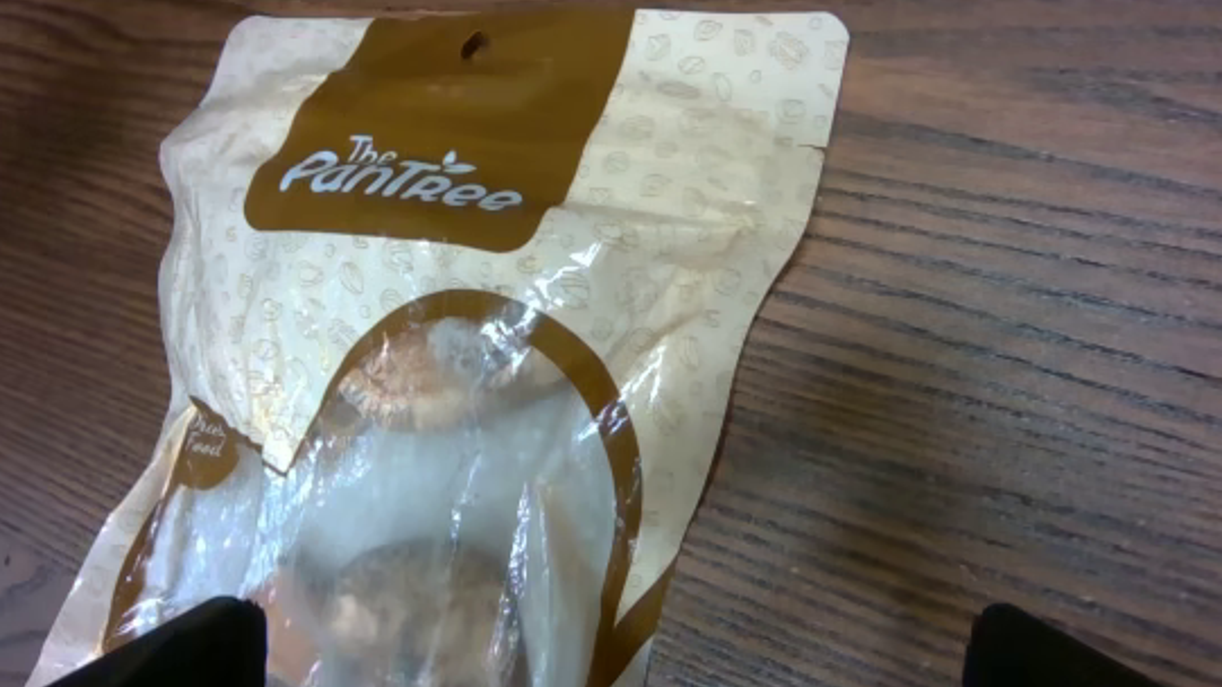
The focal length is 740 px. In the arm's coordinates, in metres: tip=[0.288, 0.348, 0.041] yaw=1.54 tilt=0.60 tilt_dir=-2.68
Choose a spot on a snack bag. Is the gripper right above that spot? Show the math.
Snack bag: at (493, 193)
Spot straight below the gripper: (698, 572)
Gap right in the picture ~ -0.037 m
Gap up in the picture ~ 0.073 m
Picture right, in the arm's axes = (cos(yaw), sin(yaw)) = (cos(1.54), sin(1.54)) = (0.031, 1.000)
Picture up, in the arm's axes = (-sin(yaw), cos(yaw)) = (-1.000, 0.031)
Move = gap right * picture right + gap up * picture up = -0.037 * (0.031, 1.000) + 0.073 * (-1.000, 0.031) = (-0.074, -0.035) m
New position = tip + move = (0.288, 0.348) + (-0.074, -0.035) = (0.214, 0.313) m
Length of the move = sqrt((-0.074)**2 + (-0.035)**2) = 0.082 m
Lined up (within 0.02 m)? 0.082 >= 0.02, so no
